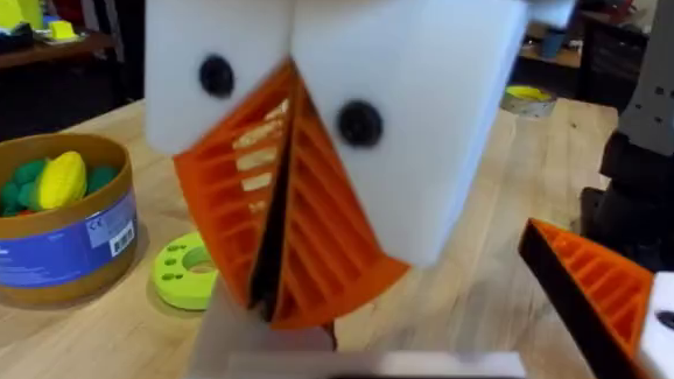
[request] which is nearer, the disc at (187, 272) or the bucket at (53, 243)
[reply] bucket
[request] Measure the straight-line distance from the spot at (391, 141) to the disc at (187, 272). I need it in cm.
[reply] 30.6
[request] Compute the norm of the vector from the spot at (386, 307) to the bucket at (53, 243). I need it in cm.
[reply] 26.8
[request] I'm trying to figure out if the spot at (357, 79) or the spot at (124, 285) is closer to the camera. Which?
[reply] spot at (357, 79)
